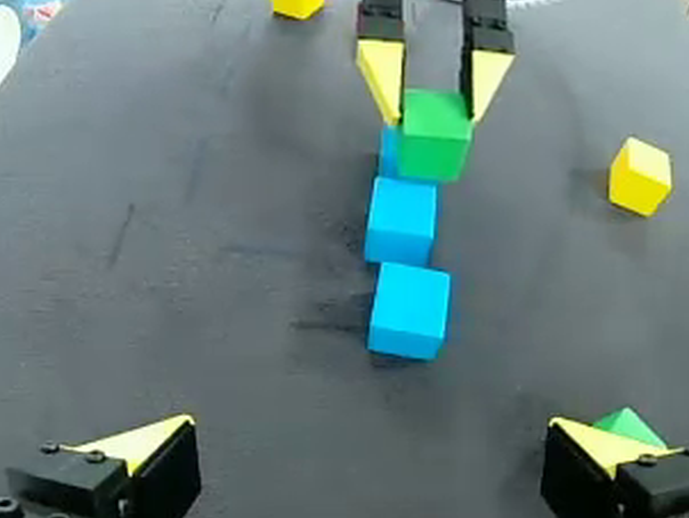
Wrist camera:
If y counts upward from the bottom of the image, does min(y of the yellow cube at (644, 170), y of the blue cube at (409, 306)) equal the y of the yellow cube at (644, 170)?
no
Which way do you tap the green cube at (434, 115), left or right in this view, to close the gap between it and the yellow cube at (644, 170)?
right
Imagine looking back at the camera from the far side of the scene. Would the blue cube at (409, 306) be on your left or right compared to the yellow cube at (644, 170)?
right
